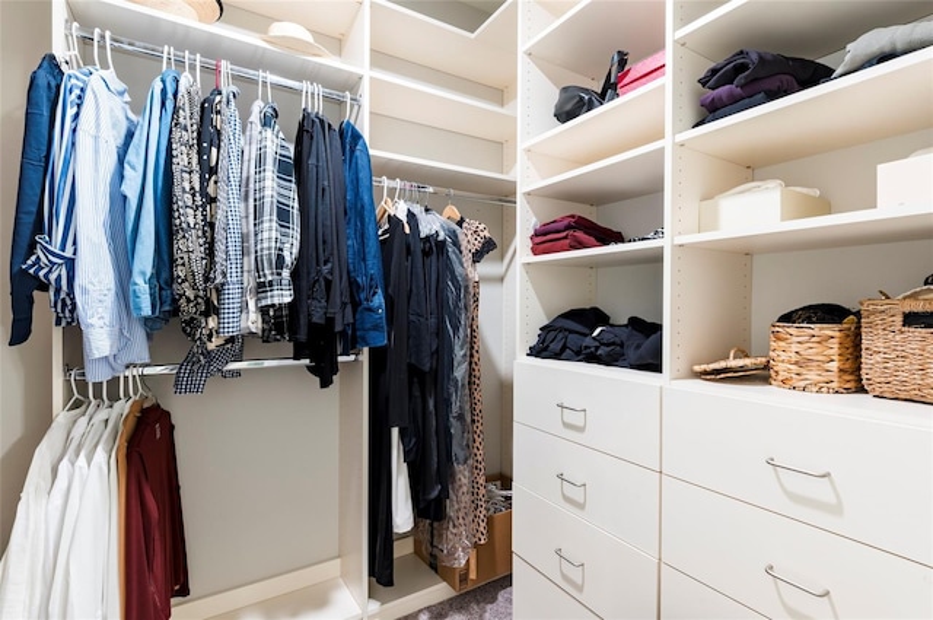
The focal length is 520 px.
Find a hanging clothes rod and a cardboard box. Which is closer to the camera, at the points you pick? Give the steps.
Hanging clothes rod: at (209, 63), depth ≈ 160.9 cm
Cardboard box: at (758, 209), depth ≈ 125.8 cm
Compare the depths: 125.8 < 160.9
Closer to the camera: cardboard box
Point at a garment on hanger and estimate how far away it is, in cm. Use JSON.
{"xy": [31, 191], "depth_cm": 127.2}
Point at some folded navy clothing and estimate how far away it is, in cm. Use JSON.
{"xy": [761, 69], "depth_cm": 120.3}
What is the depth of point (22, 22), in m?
1.56
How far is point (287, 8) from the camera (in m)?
1.90
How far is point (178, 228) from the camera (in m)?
1.35
